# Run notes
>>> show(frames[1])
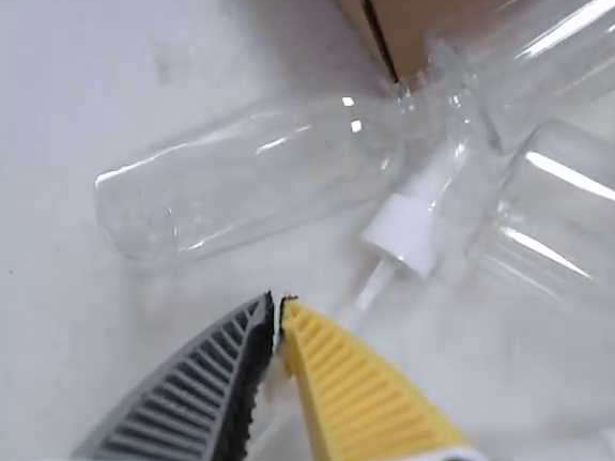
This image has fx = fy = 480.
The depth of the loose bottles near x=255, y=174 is 0.17 metres.
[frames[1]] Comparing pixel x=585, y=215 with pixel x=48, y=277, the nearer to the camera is pixel x=585, y=215.
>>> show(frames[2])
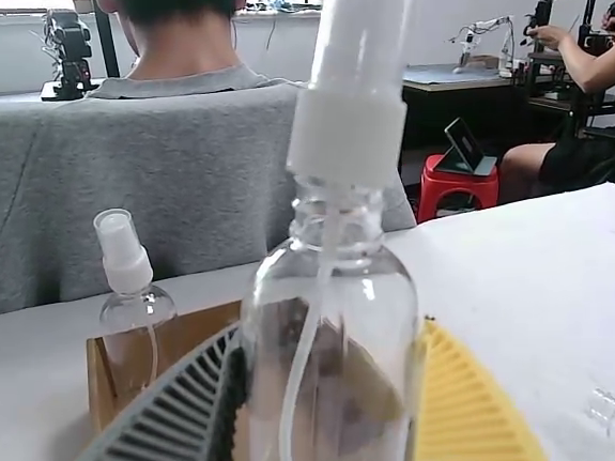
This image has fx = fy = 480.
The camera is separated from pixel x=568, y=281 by 0.52 metres.
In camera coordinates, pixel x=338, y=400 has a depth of 0.11 metres.
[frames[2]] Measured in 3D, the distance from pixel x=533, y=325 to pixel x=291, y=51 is 2.44 metres.
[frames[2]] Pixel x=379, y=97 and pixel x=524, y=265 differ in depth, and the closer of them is pixel x=379, y=97.
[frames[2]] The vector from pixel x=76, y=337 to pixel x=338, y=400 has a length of 0.39 metres.
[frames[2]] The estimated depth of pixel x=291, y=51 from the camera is 2.63 metres.
